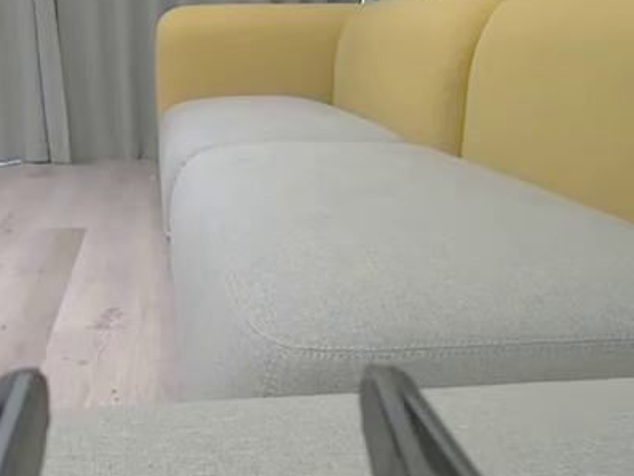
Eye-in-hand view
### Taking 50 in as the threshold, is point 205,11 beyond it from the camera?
Yep.

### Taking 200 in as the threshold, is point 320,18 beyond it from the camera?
Nope.

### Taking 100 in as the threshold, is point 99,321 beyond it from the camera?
Nope.

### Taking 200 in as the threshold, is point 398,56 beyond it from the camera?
Nope.

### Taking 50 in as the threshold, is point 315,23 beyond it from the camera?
Yep.

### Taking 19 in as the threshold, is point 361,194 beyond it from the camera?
Yep.

